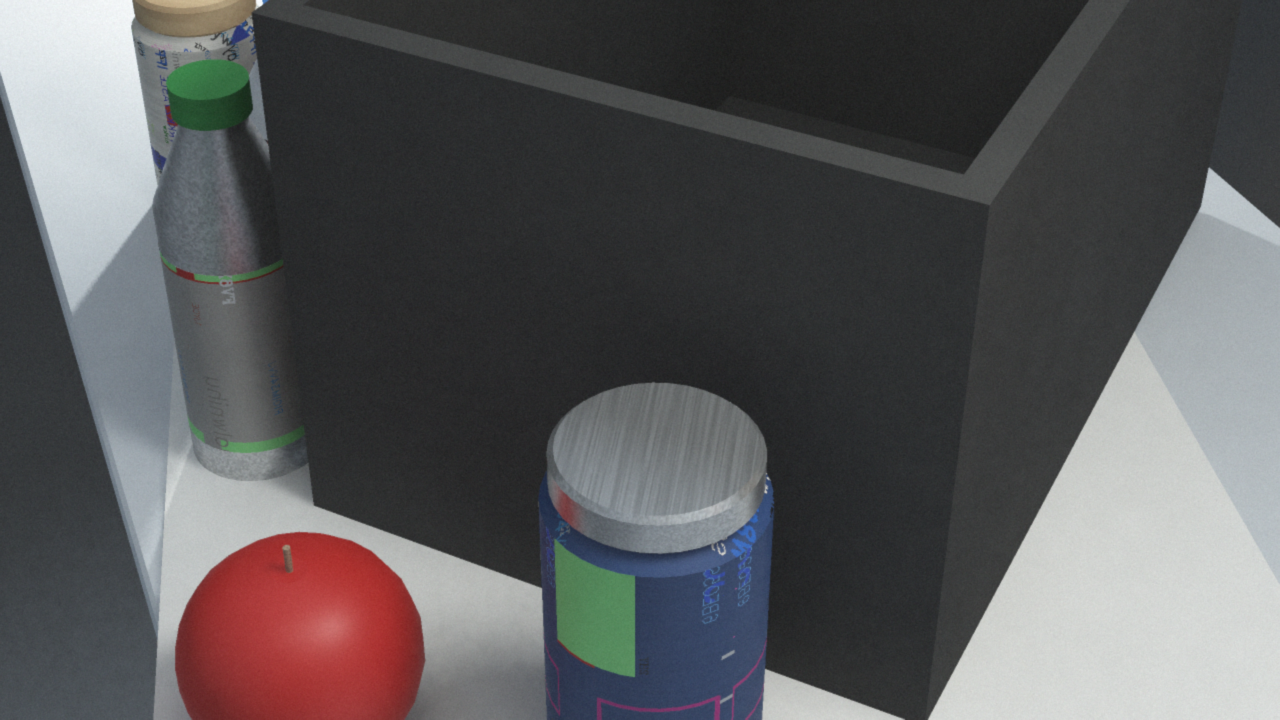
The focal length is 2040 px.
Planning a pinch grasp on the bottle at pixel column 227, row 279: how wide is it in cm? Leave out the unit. 4.6
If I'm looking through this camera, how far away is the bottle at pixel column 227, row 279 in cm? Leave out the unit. 76.9
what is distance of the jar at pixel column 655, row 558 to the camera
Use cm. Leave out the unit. 60.4
